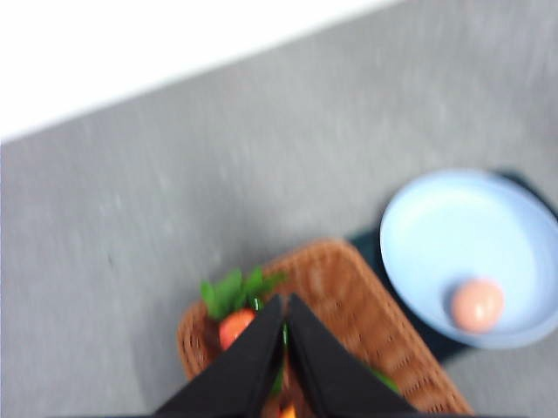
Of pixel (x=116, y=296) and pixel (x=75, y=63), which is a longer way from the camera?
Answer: pixel (x=75, y=63)
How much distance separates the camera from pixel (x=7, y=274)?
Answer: 49 centimetres
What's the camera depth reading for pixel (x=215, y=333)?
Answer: 39 centimetres
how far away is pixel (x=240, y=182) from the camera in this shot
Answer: 56 centimetres
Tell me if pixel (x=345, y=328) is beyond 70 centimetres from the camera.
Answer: no
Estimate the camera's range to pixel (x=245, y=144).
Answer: 60 centimetres
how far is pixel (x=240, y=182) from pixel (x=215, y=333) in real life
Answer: 23 centimetres
